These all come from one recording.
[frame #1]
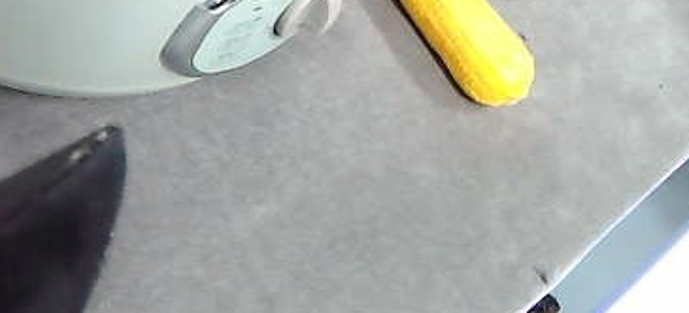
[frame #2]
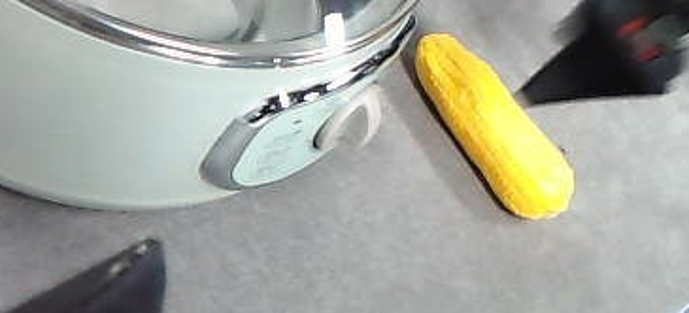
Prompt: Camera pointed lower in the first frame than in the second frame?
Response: yes

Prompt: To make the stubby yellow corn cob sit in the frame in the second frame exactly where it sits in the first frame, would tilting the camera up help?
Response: no

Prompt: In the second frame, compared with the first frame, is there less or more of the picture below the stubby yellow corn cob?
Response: less

